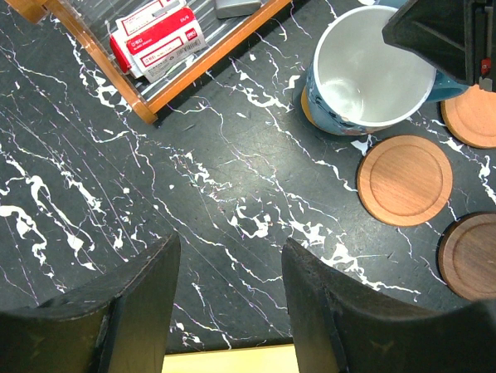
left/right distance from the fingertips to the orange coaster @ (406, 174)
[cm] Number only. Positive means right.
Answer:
+16.9
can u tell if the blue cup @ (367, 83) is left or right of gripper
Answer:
right
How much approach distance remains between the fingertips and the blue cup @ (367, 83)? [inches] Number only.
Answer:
7.6
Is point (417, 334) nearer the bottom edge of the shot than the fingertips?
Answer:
yes
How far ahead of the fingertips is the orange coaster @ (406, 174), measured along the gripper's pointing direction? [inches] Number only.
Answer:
5.6
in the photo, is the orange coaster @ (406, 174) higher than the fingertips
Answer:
yes
